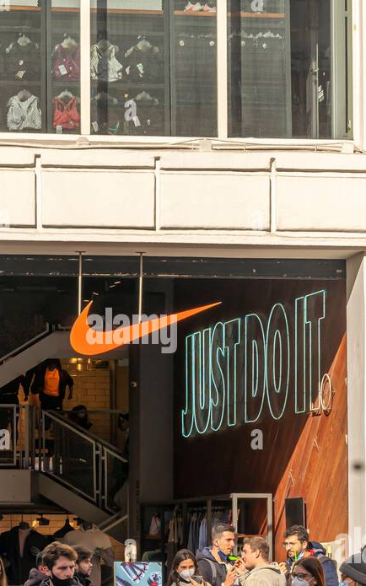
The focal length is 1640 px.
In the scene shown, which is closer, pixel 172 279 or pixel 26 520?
pixel 172 279

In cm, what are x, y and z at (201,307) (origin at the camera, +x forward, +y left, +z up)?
(1914, -21, -17)

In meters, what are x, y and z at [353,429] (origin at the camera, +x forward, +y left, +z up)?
(17.84, -1.85, -1.48)

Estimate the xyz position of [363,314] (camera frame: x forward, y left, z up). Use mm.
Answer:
(17687, -1930, -228)

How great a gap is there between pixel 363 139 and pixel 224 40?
184cm

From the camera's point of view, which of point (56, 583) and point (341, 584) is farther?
point (341, 584)

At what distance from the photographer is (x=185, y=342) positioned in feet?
78.3

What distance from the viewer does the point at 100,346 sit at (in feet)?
57.5

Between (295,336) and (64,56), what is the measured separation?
4.36 meters

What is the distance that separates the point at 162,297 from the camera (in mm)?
19943

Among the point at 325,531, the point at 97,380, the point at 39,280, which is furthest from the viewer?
the point at 97,380

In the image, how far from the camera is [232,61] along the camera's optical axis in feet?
59.1

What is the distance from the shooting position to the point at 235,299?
69.5 feet

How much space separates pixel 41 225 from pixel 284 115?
3014mm

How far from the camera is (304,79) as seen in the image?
18164 millimetres

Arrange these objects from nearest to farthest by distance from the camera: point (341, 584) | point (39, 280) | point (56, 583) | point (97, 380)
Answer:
point (56, 583) → point (341, 584) → point (39, 280) → point (97, 380)

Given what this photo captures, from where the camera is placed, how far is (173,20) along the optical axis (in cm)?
1793

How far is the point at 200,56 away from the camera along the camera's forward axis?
59.0 ft

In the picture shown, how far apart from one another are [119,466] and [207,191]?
1129 centimetres

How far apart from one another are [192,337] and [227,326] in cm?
183

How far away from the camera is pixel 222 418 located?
72.7 ft

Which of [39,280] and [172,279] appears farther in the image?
[39,280]

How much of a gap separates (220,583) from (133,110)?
17.3 feet
